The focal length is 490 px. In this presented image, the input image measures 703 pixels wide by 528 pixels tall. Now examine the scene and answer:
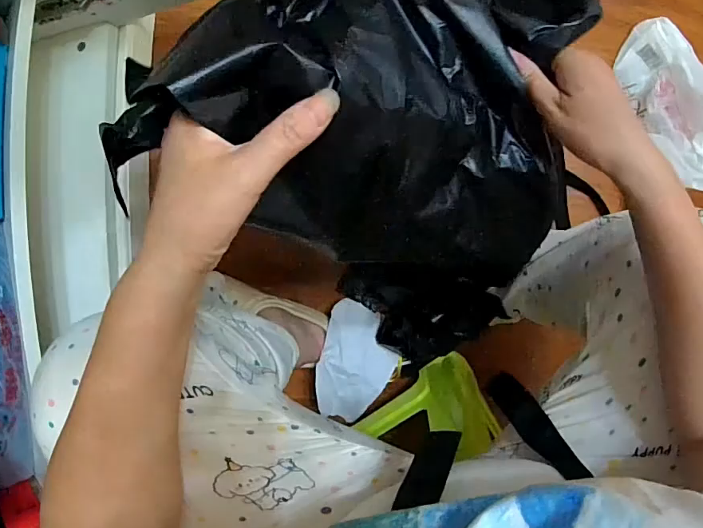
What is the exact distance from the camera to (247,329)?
495mm

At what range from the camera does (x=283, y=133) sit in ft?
0.732

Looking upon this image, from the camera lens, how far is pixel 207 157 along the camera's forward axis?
0.221m

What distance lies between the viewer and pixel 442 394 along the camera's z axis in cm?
62.7

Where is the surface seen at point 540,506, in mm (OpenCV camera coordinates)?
(103, 123, 224)

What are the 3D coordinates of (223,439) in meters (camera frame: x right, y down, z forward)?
(-0.091, 0.122, 0.324)

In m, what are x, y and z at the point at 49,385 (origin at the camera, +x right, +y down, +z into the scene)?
(-0.211, 0.077, 0.289)

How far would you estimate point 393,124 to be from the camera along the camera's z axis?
264 millimetres

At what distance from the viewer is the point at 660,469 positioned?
0.313 metres

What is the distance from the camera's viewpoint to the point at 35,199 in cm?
59.5

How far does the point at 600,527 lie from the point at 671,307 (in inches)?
6.10

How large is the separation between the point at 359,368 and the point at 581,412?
397mm

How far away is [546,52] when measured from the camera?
293 mm

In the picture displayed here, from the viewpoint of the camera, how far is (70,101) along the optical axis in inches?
22.86
